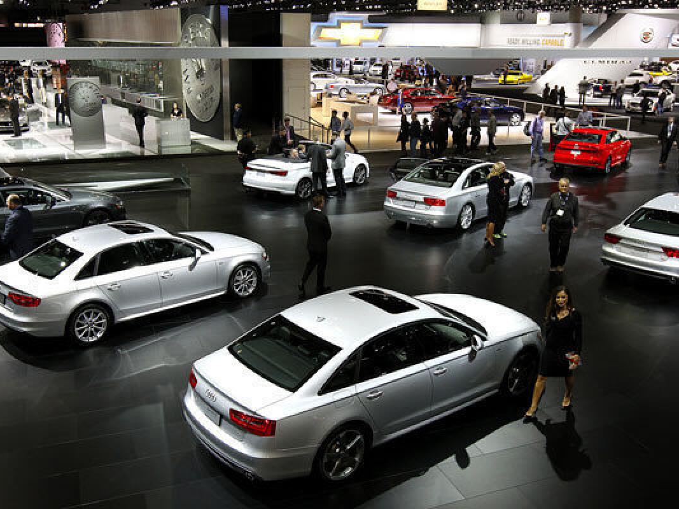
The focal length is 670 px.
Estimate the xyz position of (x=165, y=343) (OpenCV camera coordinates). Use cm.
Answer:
(-232, 118, 895)

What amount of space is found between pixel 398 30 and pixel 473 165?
3108 cm

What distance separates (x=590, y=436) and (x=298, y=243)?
24.8 feet

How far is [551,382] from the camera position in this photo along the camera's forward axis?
8.14 m

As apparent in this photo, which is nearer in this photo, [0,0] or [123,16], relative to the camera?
[123,16]

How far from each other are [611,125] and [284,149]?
1957 cm

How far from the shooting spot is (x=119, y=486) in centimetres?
602

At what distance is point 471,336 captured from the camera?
22.9ft

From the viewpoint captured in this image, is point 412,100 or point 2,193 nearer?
point 2,193

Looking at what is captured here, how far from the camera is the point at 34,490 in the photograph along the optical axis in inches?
235

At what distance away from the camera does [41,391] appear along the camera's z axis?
7679 mm

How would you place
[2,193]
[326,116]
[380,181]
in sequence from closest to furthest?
[2,193] < [380,181] < [326,116]

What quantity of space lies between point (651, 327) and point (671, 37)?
4124 centimetres

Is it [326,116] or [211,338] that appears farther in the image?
[326,116]

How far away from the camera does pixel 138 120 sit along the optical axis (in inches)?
871

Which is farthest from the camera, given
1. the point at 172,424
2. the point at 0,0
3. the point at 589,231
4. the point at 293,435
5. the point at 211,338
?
the point at 0,0

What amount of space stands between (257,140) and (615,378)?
18838 mm

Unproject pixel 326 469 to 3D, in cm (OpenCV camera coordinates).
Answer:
(-12, 192, 599)

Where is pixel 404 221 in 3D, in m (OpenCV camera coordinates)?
(1.39, -0.70, 14.39)

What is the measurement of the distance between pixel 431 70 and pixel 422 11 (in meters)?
4.76

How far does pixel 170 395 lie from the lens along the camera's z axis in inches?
301

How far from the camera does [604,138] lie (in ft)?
67.9

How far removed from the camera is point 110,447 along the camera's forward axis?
663 cm
